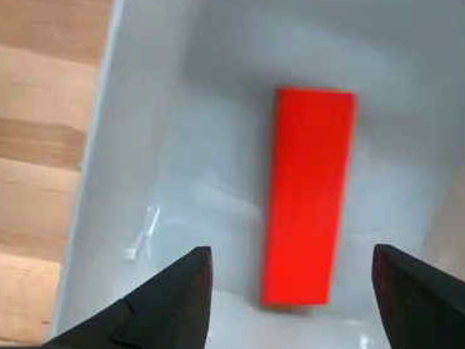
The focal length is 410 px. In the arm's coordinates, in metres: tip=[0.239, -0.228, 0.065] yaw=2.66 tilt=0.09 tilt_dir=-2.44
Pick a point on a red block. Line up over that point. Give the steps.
Red block: at (308, 192)
Where the gripper would land: (280, 198)
Offset right in the image ≈ 0.011 m
Offset up in the image ≈ 0.002 m
Image right, in the arm's axes = (cos(yaw), sin(yaw)) = (cos(2.66), sin(2.66)) = (-0.886, 0.463)
Image up, in the arm's axes = (-sin(yaw), cos(yaw)) = (-0.463, -0.886)
Move = offset right × image right + offset up × image up = 0.011 × (-0.886, 0.463) + 0.002 × (-0.463, -0.886) = (-0.011, 0.003) m
Goal = tip + move = (0.239, -0.228) + (-0.011, 0.003) = (0.228, -0.225) m
Distance to move = √((-0.011)² + 0.003²) = 0.011 m
Lined up to begin with (within 0.02 m)? 0.011 < 0.02, so yes
